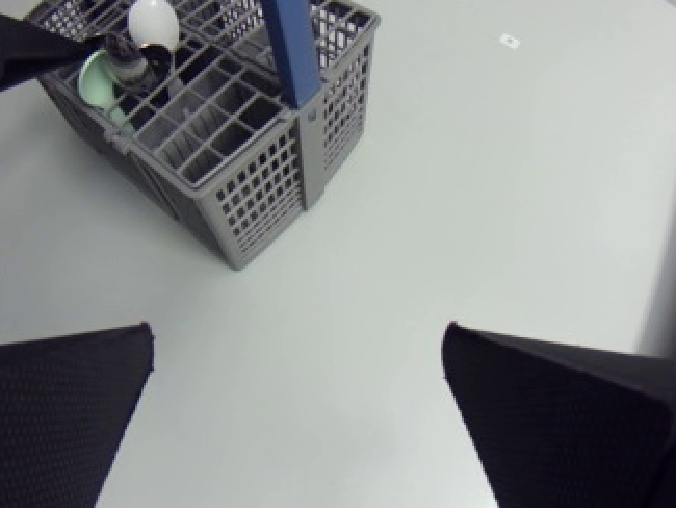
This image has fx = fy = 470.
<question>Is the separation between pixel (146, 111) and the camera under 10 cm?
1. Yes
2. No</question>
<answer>2</answer>
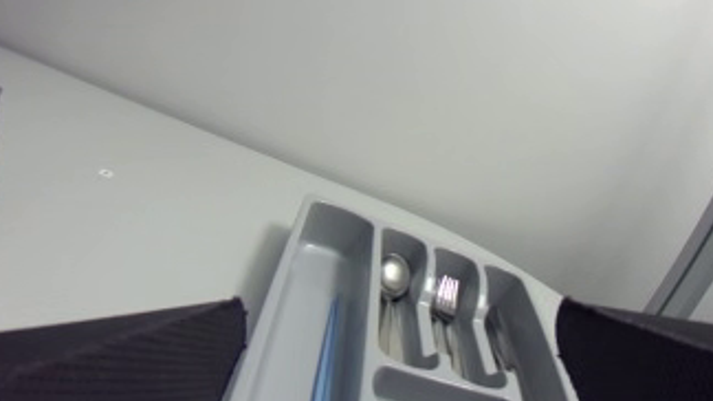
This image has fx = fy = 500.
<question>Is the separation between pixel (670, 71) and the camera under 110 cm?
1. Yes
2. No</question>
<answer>1</answer>
